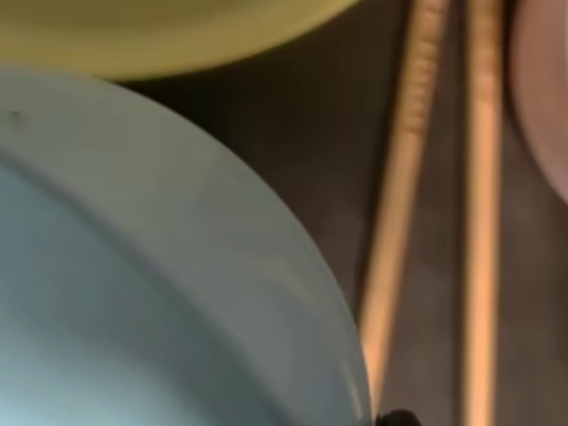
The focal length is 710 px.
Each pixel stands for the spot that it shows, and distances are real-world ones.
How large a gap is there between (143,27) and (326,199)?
5.8 cm

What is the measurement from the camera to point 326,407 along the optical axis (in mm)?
77

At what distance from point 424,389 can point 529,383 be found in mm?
31

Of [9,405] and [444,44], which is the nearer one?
[9,405]

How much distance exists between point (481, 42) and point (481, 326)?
7.3cm

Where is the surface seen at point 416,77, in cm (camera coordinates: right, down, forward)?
(3.3, -3.4, 17.3)

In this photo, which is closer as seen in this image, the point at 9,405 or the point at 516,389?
the point at 9,405

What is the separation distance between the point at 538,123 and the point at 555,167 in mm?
12

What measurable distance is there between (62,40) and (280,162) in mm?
54

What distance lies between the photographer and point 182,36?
158 millimetres

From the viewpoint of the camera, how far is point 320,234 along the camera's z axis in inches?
6.83

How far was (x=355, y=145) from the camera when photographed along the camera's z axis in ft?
0.569

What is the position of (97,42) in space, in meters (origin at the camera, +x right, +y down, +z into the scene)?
(-0.039, -0.036, 0.156)

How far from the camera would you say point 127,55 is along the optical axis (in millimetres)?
153

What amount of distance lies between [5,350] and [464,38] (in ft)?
0.413

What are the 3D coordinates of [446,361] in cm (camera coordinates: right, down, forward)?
(4.3, 3.9, 18.2)

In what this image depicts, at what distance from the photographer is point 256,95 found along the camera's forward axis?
0.168m

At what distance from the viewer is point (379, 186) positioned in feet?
0.575

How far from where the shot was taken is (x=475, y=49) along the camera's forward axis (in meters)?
0.176

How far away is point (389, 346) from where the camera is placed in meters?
0.178
